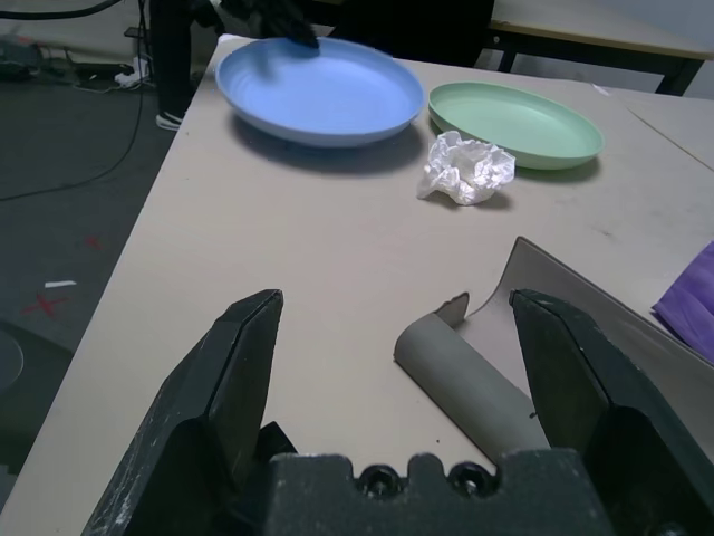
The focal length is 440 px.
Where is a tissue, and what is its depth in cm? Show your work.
Location: (466, 170)
Opposite edges: (429, 162), (501, 186)
Span in the image = √((501 - 429)² + (186 - 162)²) = 76 px
Real span ≈ 6.1 cm
Depth = focal length · real span / span in the image = 440 · 6.1 / 76 = 35.3 cm
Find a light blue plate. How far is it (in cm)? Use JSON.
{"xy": [343, 94], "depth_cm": 47.8}
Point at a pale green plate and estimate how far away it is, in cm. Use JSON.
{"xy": [549, 136], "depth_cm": 49.6}
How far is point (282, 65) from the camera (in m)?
0.48
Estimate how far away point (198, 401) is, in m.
0.08
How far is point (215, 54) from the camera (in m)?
0.55
